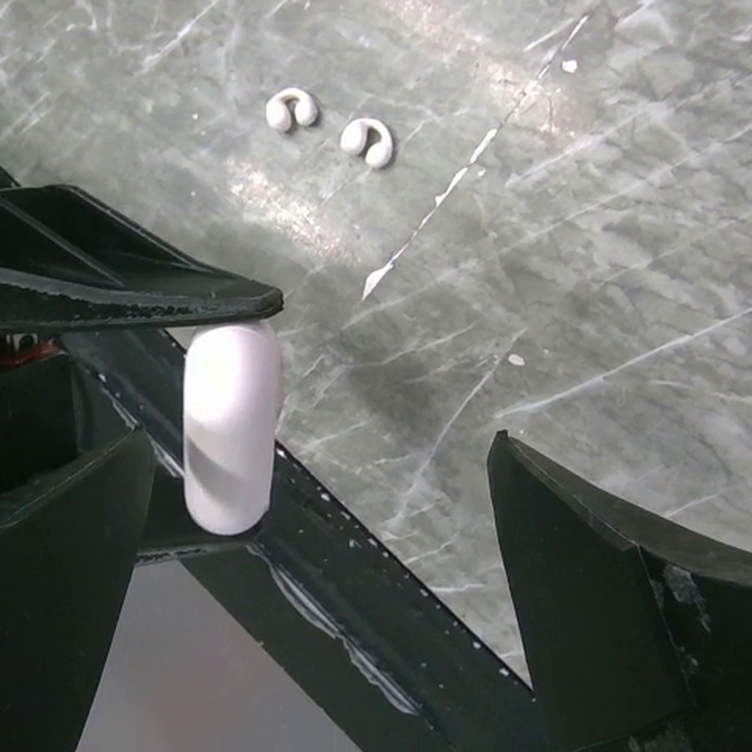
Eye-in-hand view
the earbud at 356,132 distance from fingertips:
0.224 meters
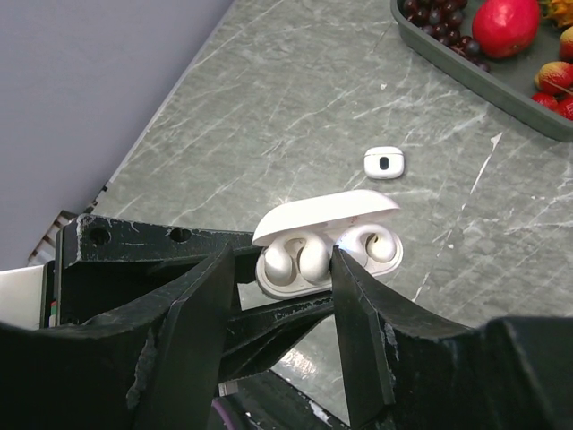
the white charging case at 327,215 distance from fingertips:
0.027 meters
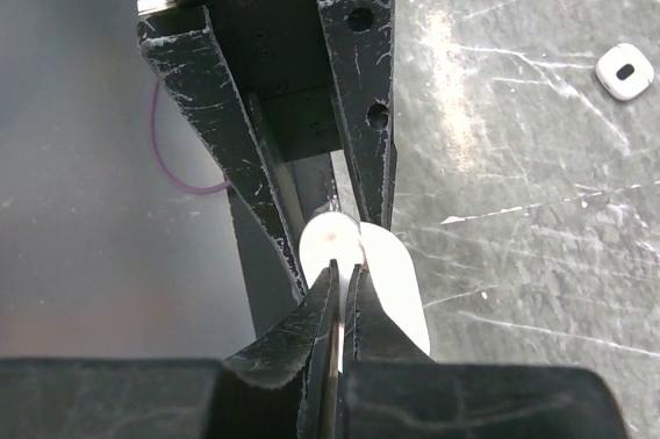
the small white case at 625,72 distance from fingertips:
0.444 meters
